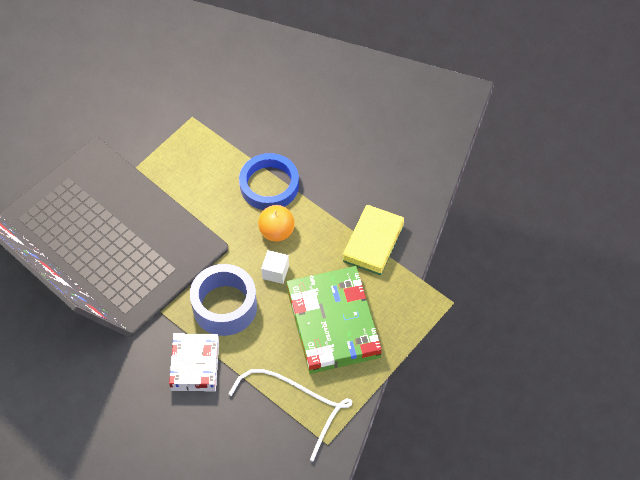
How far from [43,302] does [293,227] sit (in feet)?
1.380

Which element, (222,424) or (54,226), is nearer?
(222,424)

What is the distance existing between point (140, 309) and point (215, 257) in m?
0.149

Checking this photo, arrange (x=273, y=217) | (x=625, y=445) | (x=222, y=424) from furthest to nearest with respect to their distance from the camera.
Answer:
(x=625, y=445) > (x=273, y=217) > (x=222, y=424)

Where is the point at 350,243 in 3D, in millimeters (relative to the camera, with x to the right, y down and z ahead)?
(50, 6, 1982)

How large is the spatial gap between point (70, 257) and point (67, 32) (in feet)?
1.618

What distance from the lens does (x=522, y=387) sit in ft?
8.833

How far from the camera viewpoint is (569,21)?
3230mm

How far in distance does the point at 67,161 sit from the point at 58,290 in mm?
405

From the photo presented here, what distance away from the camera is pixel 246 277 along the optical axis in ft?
6.321

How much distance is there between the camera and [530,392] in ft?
8.813

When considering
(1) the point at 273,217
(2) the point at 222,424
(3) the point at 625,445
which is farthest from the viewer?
(3) the point at 625,445

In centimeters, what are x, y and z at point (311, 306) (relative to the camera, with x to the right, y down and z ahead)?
(-1.3, 10.5, 191.9)

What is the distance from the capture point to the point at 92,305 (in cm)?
186.3

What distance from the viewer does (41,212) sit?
6.673 feet

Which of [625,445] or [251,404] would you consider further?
[625,445]

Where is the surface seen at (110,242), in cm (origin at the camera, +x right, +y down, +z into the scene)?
(-34.4, 0.4, 200.3)

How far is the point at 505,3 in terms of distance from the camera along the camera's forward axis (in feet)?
10.709

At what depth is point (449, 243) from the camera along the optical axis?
2883 mm

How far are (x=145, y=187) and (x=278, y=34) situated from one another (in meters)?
0.408

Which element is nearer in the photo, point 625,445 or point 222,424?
point 222,424

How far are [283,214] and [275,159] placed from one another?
13.3 centimetres

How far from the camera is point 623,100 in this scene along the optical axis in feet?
10.154
